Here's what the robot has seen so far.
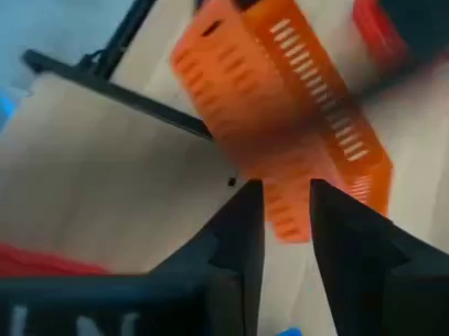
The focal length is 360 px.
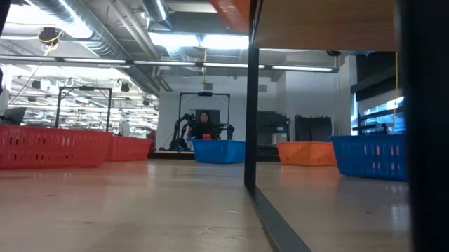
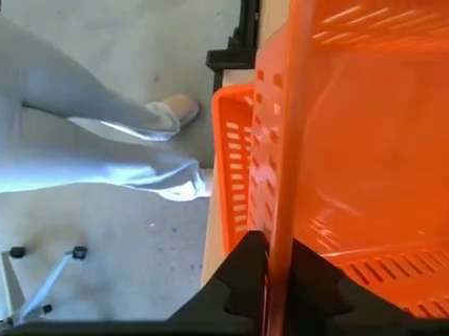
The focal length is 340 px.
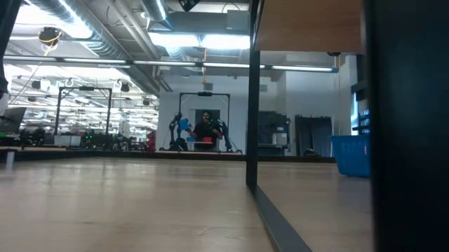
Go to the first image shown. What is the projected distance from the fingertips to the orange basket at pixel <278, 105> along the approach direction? 8 cm
